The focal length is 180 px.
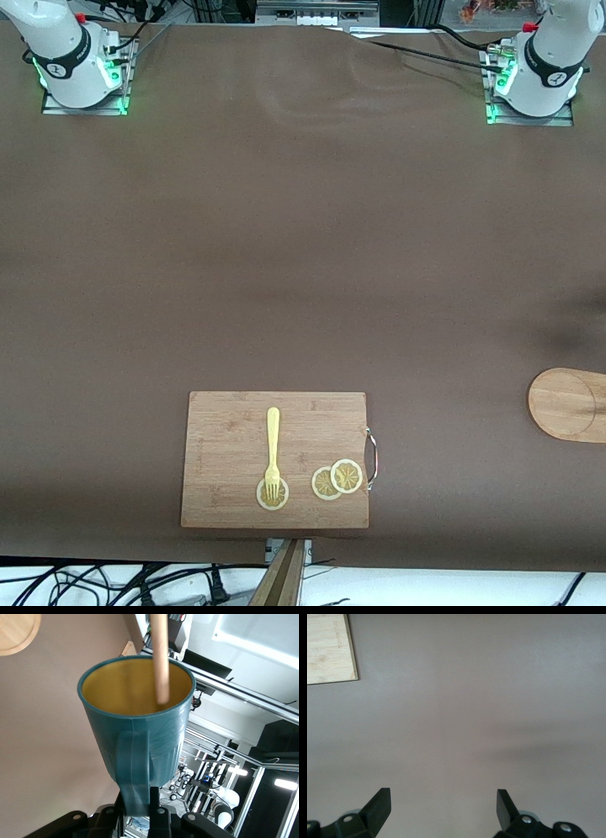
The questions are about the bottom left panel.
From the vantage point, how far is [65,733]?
1.690ft

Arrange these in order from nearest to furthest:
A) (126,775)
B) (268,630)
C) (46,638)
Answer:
(126,775), (46,638), (268,630)

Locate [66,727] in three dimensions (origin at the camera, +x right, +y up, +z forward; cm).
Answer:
(-23.7, 0.0, 51.0)

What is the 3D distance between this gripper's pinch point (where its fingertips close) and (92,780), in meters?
0.824

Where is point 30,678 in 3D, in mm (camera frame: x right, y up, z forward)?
(-224, 92, 332)

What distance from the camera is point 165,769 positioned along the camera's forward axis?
0.146 metres

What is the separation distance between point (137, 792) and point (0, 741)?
0.353 metres

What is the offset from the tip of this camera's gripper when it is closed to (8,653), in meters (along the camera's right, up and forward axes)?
(-0.207, 0.176, 0.109)

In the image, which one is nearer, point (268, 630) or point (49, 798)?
point (49, 798)

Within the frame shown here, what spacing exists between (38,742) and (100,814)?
1.285 ft

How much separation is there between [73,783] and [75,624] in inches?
22.61

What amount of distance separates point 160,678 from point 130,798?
0.289 feet

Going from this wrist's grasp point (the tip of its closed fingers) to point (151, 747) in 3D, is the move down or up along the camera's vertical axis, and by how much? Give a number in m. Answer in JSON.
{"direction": "up", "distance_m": 0.050}

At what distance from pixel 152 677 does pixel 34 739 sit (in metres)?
0.376

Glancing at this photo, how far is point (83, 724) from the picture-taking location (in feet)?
1.919

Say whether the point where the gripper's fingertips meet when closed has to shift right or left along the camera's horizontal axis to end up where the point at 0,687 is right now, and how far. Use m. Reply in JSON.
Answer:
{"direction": "left", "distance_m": 0.233}

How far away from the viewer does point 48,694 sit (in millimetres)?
390

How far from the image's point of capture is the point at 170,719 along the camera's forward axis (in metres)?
0.109

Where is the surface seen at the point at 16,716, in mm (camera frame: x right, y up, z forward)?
(-255, 22, 340)

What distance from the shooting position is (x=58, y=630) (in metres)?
0.344

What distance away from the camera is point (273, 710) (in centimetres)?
67.1

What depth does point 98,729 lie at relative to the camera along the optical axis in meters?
0.115

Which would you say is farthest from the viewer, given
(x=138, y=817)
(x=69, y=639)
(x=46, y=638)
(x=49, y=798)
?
(x=49, y=798)

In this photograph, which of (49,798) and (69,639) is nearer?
(69,639)

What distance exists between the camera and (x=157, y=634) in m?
0.114

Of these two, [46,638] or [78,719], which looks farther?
[78,719]

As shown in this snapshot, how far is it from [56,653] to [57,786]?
0.442 meters
